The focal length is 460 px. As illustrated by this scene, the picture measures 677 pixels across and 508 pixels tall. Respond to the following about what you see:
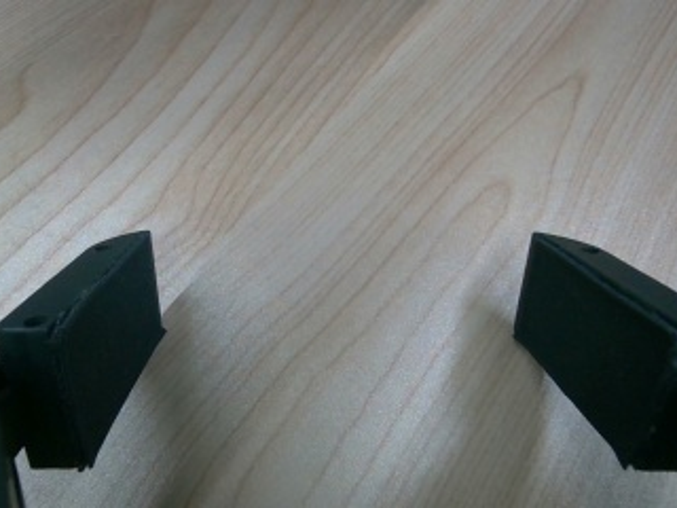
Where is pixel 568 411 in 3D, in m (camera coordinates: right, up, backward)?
(0.047, -0.032, -0.097)

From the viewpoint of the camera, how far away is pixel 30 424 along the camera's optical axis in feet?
0.204

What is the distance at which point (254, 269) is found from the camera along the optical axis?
10.6cm

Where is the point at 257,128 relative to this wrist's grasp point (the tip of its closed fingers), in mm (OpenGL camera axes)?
(-23, 42, -10)

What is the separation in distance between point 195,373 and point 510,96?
0.373 feet

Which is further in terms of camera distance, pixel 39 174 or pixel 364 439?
pixel 39 174

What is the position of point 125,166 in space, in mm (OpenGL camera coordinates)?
(-56, 23, -116)

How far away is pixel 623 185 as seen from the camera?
0.124m

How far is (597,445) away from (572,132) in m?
0.081

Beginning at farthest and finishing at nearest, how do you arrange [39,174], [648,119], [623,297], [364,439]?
1. [648,119]
2. [39,174]
3. [364,439]
4. [623,297]

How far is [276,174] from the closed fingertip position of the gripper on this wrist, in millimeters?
33

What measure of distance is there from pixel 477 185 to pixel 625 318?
2.44 inches

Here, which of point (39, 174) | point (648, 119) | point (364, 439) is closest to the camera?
point (364, 439)

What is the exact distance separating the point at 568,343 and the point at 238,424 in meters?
0.062

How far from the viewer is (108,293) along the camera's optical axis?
7.3 centimetres

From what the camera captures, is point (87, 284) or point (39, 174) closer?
point (87, 284)

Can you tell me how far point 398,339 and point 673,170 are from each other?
8.9 cm

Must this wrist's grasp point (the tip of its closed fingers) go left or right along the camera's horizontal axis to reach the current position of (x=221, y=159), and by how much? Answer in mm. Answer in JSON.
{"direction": "left", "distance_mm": 31}

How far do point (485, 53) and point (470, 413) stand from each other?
4.17 inches

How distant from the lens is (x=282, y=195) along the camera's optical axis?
11.5 centimetres

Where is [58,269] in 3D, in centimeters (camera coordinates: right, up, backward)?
(-6.6, -0.4, -10.2)

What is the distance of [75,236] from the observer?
0.106m

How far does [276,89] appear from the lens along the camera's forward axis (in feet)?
0.429

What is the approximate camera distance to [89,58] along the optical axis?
13.2 centimetres

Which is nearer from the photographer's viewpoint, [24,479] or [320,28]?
[24,479]

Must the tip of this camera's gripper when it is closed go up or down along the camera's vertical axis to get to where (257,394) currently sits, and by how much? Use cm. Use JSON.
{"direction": "down", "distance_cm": 2.1}

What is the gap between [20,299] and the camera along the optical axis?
0.322ft
